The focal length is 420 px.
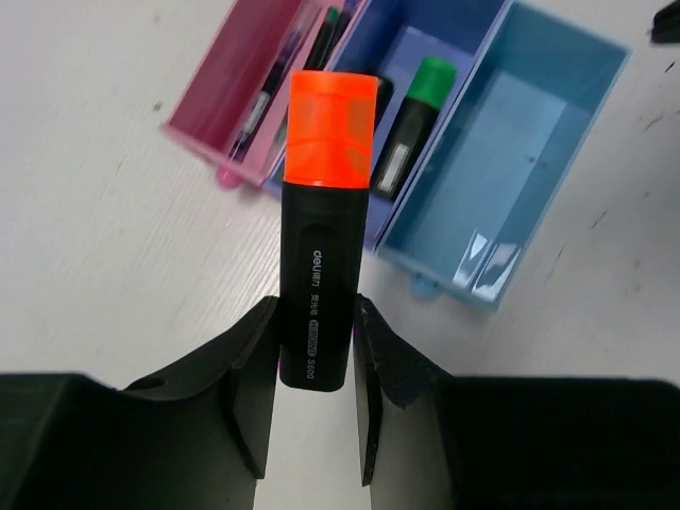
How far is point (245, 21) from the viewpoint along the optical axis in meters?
0.271

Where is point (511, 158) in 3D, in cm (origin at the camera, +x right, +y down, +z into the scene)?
(13.0, -7.2, 30.0)

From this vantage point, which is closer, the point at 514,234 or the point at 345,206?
the point at 345,206

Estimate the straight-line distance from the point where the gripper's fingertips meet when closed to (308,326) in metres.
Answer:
0.014

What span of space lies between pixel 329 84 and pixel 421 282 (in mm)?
169

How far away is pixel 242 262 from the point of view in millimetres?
316

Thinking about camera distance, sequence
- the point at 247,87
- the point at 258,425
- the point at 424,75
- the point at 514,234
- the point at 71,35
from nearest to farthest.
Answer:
the point at 258,425 < the point at 514,234 < the point at 424,75 < the point at 247,87 < the point at 71,35

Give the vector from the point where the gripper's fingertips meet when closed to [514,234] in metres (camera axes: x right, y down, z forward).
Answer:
(0.120, -0.032, 0.110)

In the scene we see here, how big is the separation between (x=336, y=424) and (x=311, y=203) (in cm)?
22.4

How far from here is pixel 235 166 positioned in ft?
0.802

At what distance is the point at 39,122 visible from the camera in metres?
0.339

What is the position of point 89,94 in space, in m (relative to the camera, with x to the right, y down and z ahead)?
(-0.197, -0.134, 0.336)

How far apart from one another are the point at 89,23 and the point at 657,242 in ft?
1.538

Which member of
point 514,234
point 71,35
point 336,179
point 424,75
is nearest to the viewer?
point 336,179

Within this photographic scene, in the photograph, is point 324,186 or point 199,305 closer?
point 324,186

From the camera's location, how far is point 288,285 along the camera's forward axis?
0.443ft

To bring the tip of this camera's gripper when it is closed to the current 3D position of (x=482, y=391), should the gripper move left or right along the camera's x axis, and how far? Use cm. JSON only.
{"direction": "right", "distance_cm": 1.8}

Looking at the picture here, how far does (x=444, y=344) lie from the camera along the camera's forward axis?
11.79 inches

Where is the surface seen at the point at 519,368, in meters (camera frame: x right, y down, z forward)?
(0.133, 0.077, 0.294)

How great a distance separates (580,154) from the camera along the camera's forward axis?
29.9cm

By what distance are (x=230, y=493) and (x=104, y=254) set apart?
29.8 centimetres

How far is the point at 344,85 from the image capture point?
0.116 m

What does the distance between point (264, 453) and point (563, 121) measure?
0.971ft

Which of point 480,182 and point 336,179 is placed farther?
point 480,182

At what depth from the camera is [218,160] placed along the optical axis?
245 mm

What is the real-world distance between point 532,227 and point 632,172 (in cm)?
13.0

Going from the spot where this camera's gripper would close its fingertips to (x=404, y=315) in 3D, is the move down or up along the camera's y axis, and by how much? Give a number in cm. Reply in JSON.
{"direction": "down", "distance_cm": 2.4}
